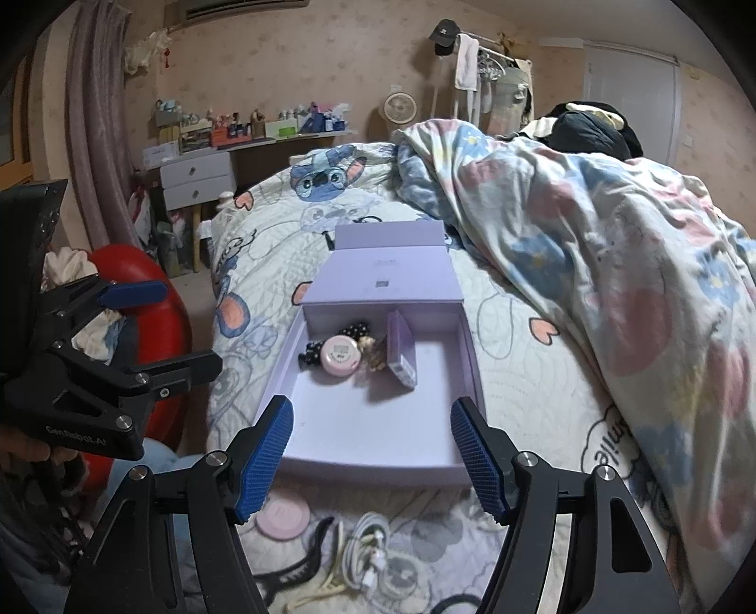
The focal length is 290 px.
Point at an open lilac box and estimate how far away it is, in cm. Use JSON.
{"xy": [340, 444], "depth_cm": 29.1}
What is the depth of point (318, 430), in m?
0.306
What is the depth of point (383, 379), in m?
0.354
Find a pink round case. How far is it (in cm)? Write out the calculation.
Position in the image: (339, 355)
Edge pixels: (340, 335), (340, 377)
Size in pixels = 377 - 335 = 42 px
Actual size ≈ 5.3 cm
Distance = focal length * actual size / size in pixels = 290 * 5.3 / 42 = 36.6 cm
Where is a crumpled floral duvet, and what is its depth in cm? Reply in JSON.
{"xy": [591, 246], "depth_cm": 35.2}
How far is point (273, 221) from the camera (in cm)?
64.9
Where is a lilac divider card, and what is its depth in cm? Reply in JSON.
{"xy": [402, 352], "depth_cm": 32.4}
